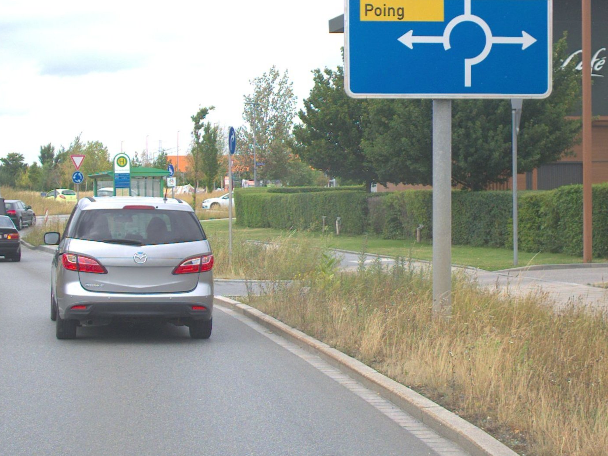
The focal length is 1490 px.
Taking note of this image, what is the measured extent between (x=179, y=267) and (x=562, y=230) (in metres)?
19.5

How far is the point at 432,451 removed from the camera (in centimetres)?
936

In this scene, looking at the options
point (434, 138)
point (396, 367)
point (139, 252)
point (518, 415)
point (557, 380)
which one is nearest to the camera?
point (518, 415)

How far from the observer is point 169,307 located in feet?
51.1

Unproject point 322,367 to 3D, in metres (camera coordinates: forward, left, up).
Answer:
(14.30, -0.17, -1.33)

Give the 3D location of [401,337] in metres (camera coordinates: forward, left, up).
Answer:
(14.45, -0.94, -1.05)

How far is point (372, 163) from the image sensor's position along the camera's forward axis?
48.0 m

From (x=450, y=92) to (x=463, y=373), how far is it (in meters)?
6.48

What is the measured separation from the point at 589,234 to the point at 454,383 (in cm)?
2094

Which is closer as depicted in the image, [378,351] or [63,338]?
[378,351]

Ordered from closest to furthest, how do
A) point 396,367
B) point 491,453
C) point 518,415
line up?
point 491,453
point 518,415
point 396,367

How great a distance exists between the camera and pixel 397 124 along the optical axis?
39.5 m

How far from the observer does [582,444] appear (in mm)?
8238

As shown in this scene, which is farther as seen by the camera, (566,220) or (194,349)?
(566,220)

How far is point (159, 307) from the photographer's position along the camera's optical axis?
15.6 m

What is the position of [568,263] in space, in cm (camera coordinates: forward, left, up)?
(3032, -534, -70)

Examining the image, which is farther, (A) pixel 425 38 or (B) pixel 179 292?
(A) pixel 425 38

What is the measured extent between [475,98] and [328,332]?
138 inches

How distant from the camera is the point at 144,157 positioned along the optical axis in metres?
46.3

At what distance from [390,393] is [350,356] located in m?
2.52

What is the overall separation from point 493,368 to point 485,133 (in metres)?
26.9

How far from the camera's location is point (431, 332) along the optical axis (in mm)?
14449

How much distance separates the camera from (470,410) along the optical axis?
1038cm
